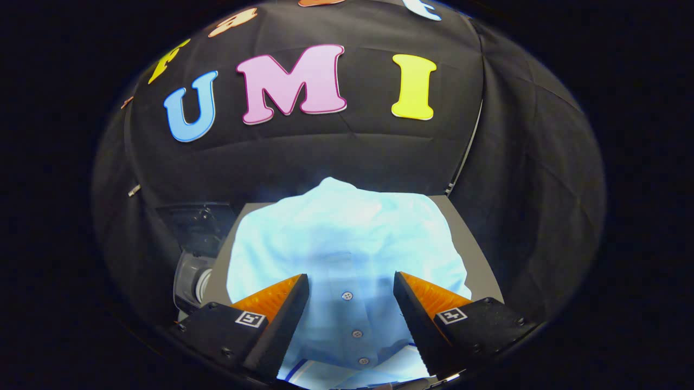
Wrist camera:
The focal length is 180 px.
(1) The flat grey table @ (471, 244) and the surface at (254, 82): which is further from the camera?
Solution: the surface at (254, 82)
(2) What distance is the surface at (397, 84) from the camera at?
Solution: around 44.6cm
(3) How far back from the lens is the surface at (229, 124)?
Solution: around 45.7cm
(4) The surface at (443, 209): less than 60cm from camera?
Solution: yes
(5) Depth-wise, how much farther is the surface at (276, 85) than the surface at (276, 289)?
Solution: around 29.1cm
